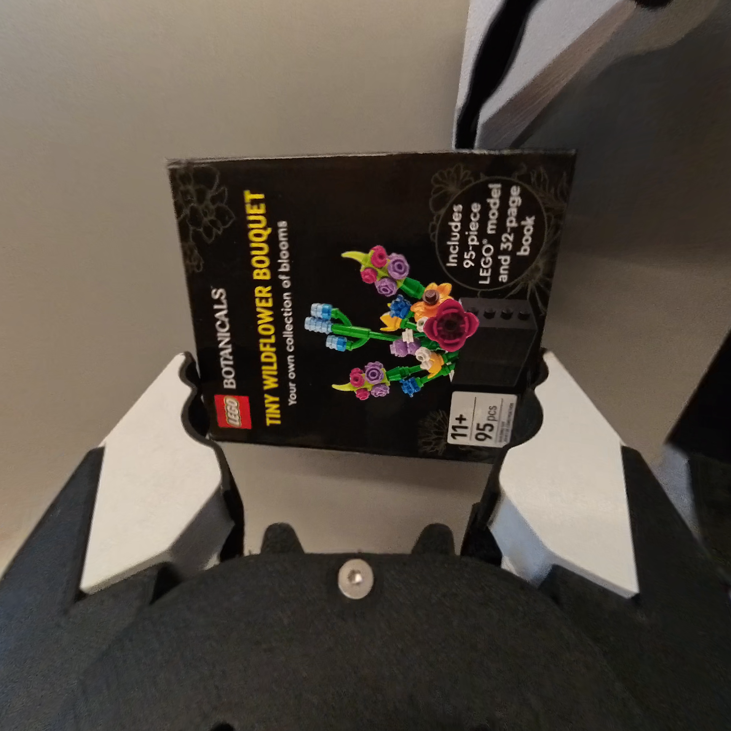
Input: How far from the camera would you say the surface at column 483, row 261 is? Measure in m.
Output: 0.104 meters
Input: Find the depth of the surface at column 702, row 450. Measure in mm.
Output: 189 millimeters
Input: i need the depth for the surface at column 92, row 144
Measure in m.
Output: 0.163 meters
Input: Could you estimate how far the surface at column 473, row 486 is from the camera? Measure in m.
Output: 0.197 meters
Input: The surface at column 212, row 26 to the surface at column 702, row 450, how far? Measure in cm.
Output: 35.1 centimeters
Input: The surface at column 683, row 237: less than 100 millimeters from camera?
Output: No
